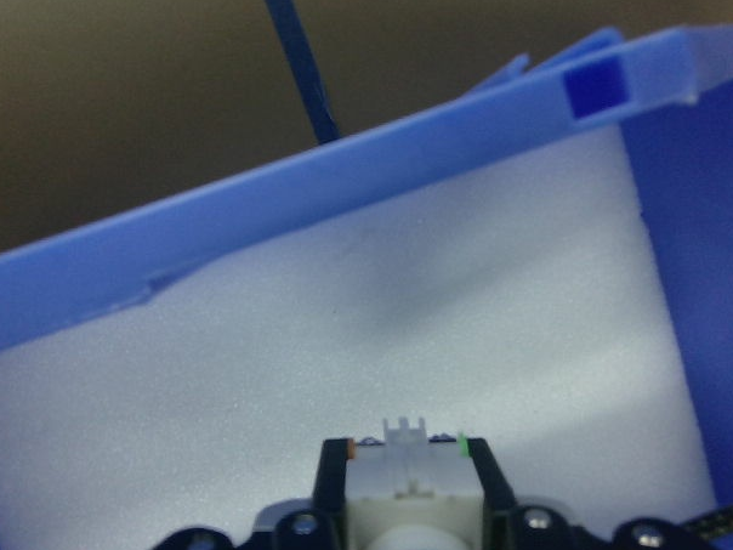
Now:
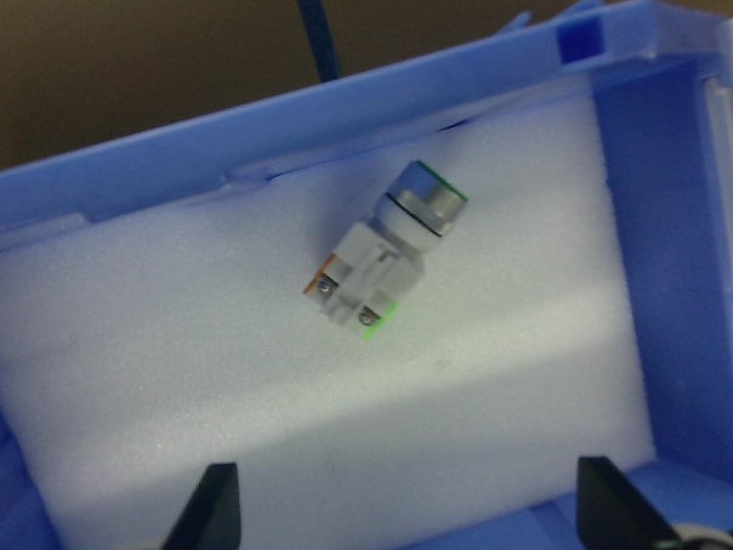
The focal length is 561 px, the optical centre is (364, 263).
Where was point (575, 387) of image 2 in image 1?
[620, 452]
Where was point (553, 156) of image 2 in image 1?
[578, 189]
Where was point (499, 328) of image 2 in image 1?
[527, 388]
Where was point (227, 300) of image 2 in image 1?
[215, 371]
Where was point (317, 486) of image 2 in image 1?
out of view
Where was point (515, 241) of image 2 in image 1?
[539, 287]
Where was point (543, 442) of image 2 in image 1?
[586, 517]
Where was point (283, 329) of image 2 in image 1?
[280, 401]
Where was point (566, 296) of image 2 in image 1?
[603, 348]
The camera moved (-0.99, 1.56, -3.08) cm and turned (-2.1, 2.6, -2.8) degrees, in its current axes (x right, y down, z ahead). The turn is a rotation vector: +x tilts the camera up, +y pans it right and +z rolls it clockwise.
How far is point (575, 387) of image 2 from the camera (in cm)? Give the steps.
Same point in image 1: (620, 452)
Lens distortion: small
Without the rotation = (620, 452) rotated by (2.1, -2.6, 2.8) degrees = (578, 437)
Shift in y = 437 - 387 = 50 px
Pixels from centre = 437 - 263 = 174 px
Depth = (focal length * move down - pixels from centre * move ahead) / shift = (561 * 1.56 - 174 * (-3.08)) / 50 = (875.16 - (-535.92)) / 50 = 1411.08 / 50 = 28.2 cm
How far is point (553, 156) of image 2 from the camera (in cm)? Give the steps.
Same point in image 1: (578, 189)
Lens distortion: small
Without the rotation = (578, 189) rotated by (2.1, -2.6, 2.8) degrees = (554, 179)
Shift in y = 179 - 156 = 23 px
Pixels from centre = 179 - 263 = -84 px
Depth = (focal length * move down - pixels from centre * move ahead) / shift = (561 * 1.56 - (-84) * (-3.08)) / 23 = (875.16 - 258.72) / 23 = 616.44 / 23 = 26.8 cm
